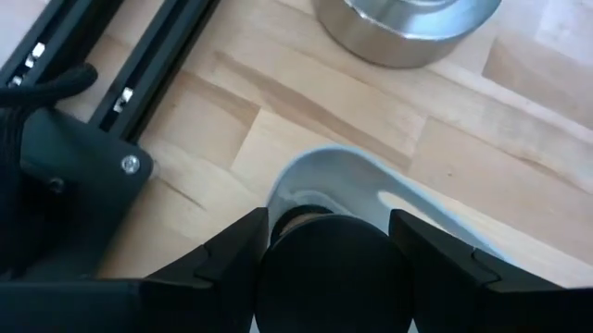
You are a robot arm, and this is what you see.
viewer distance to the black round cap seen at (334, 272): 87 millimeters
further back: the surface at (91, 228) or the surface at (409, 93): The surface at (409, 93)
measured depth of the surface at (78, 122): 162 millimeters
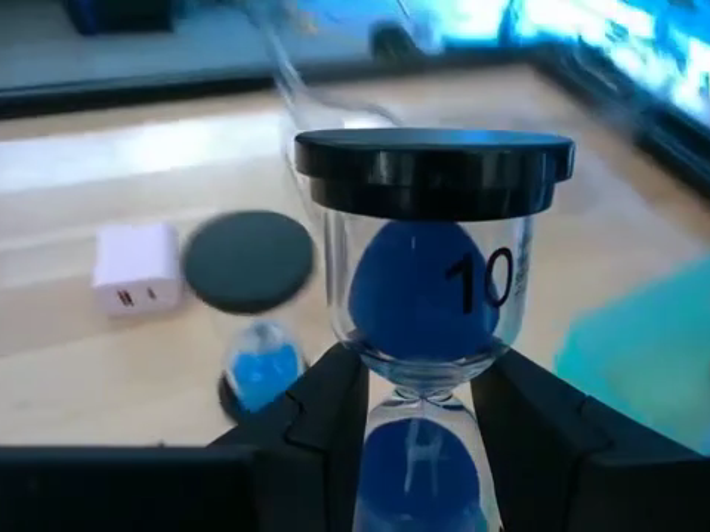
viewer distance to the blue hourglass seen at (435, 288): 74 millimeters
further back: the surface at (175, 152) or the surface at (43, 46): The surface at (43, 46)
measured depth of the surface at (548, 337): 278 millimeters
